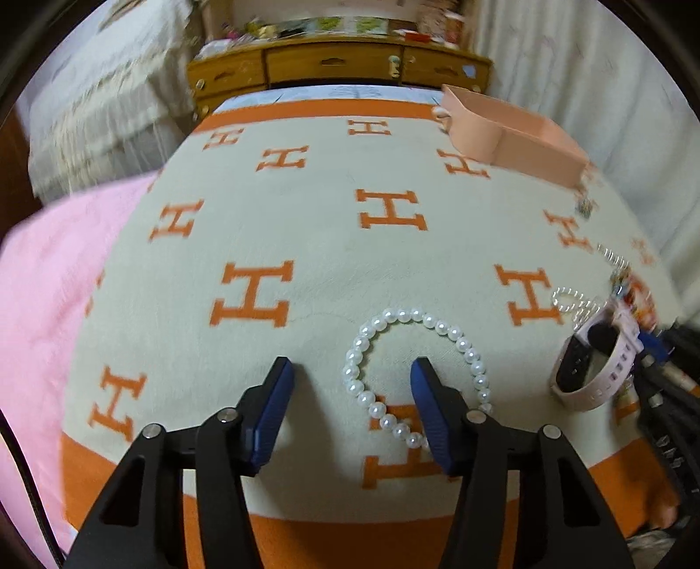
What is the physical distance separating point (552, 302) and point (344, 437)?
15.4 cm

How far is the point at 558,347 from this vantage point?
126 mm

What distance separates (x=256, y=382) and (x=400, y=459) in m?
0.077

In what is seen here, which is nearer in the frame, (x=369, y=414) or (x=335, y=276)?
(x=369, y=414)

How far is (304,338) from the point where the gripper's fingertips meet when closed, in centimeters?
2.6

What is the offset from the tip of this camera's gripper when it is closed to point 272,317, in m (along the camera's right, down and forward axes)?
(-0.040, -0.024, 0.008)

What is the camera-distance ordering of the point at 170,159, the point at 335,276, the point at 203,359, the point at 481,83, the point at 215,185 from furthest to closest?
the point at 481,83, the point at 170,159, the point at 215,185, the point at 335,276, the point at 203,359

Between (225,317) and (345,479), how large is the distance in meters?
0.104

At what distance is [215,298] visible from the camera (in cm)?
14.5

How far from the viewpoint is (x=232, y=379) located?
4.77 inches

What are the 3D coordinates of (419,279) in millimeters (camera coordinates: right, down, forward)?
(41, -10, 151)

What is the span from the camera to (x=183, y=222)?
18.1 cm

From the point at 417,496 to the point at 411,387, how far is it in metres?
0.054

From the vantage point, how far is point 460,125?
21.6cm

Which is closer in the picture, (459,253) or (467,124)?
(459,253)

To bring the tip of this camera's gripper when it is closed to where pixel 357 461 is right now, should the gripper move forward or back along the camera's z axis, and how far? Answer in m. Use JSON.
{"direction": "back", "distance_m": 0.028}

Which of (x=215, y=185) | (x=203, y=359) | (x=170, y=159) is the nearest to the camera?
(x=203, y=359)

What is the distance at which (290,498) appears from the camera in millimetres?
93

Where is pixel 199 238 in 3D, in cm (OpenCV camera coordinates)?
(-10.8, -4.2, 17.1)

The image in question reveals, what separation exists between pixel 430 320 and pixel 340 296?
5.0cm

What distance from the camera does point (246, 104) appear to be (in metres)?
0.328

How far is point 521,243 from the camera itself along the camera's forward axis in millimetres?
169

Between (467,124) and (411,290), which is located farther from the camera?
(467,124)

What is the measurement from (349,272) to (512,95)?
0.997 meters

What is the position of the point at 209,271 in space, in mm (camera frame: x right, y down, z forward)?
(-89, -16, 155)

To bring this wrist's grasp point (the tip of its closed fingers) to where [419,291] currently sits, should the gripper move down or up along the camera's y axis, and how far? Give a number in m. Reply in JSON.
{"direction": "up", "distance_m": 0.038}

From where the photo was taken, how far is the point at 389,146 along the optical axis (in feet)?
0.761
